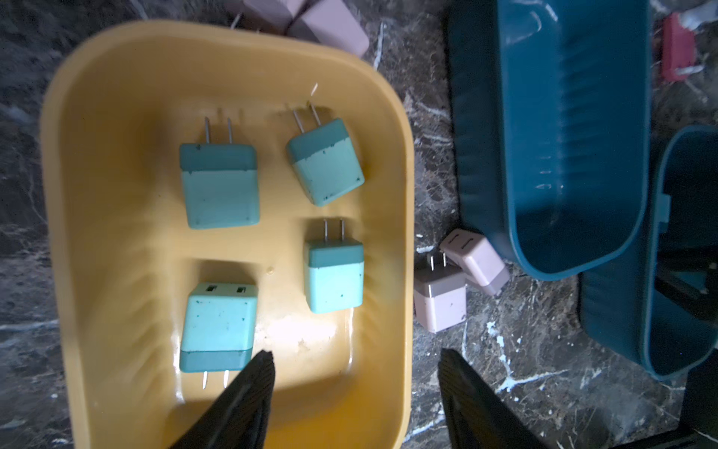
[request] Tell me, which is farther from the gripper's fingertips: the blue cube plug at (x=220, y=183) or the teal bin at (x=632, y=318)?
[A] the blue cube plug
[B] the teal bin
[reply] B
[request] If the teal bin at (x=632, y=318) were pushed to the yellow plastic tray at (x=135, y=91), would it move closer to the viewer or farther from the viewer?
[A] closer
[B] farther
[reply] A
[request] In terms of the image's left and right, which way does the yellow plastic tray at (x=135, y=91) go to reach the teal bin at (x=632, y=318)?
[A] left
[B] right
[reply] B
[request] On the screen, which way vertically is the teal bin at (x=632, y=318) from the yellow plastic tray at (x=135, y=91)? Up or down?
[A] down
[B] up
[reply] A
